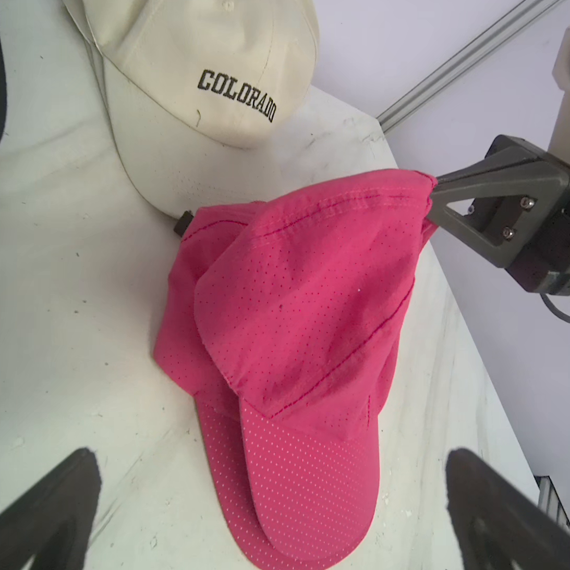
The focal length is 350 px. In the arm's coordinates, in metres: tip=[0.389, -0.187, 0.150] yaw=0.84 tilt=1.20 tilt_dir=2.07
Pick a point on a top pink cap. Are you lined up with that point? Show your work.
Top pink cap: pixel (303, 307)
Going straight down, the gripper lands at: (104, 495)
Gap right in the picture ≈ 0.045 m
Gap up in the picture ≈ 0.075 m
Picture right, in the arm's axes = (cos(yaw), sin(yaw)) = (cos(0.84), sin(0.84)) = (0.667, 0.745)
Picture up, in the arm's axes = (-sin(yaw), cos(yaw)) = (-0.745, 0.667)
Move = gap right * picture right + gap up * picture up = 0.045 * (0.667, 0.745) + 0.075 * (-0.745, 0.667) = (-0.026, 0.084) m
New position = tip + move = (0.389, -0.187) + (-0.026, 0.084) = (0.363, -0.103) m
Length of the move = sqrt((-0.026)^2 + 0.084^2) = 0.088 m
Lined up (within 0.02 m)? 0.088 >= 0.02, so no
